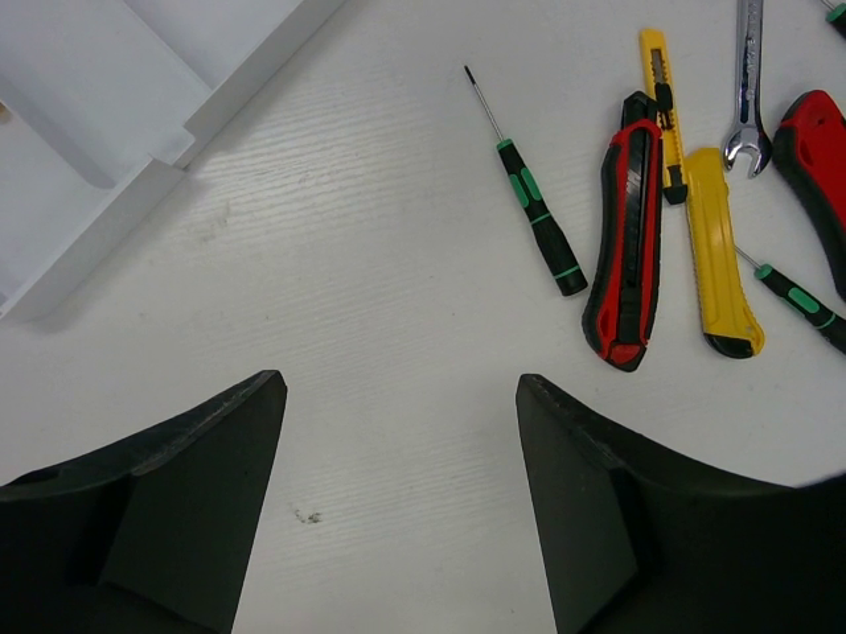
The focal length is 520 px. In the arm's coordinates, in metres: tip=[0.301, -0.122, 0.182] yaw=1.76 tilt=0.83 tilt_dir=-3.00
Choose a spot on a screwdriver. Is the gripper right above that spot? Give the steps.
Screwdriver: pixel (553, 245)
Spot straight below the gripper: (395, 337)
Gap right in the picture ≈ 0.091 m
Gap up in the picture ≈ 0.054 m
Picture right, in the arm's axes = (cos(yaw), sin(yaw)) = (cos(1.76), sin(1.76)) = (-0.188, 0.982)
Picture up, in the arm's axes = (-sin(yaw), cos(yaw)) = (-0.982, -0.188)
Move = gap right × picture right + gap up × picture up = 0.091 × (-0.188, 0.982) + 0.054 × (-0.982, -0.188) = (-0.070, 0.079) m
New position = tip + move = (0.301, -0.122) + (-0.070, 0.079) = (0.231, -0.043) m
Length of the move = √((-0.070)² + 0.079²) = 0.106 m
Lined up (within 0.02 m)? 0.106 ≥ 0.02, so no
